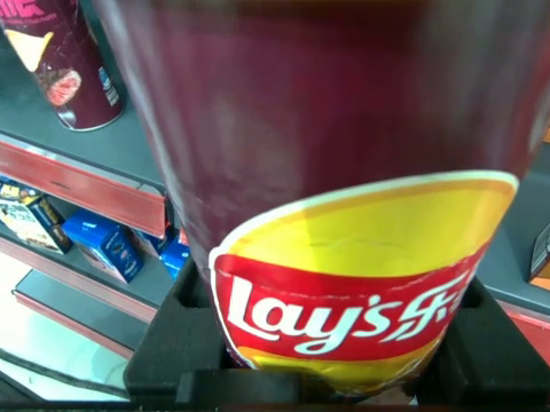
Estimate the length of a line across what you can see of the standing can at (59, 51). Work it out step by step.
Actual span ≈ 6.1 cm
Opposite edges: (30, 71), (91, 32)
Span in pixels = sqrt((91 - 30)^2 + (71 - 32)^2) = 72 px
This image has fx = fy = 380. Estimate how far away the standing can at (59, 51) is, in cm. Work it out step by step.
Depth = focal length * actual span / span in pixels = 380 * 6.1 / 72 = 32.2 cm
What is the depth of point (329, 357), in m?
0.067
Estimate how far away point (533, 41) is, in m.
0.038
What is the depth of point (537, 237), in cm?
24.7
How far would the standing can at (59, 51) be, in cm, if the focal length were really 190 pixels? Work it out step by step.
Depth = focal length * actual span / span in pixels = 190 * 6.1 / 72 = 16.1 cm
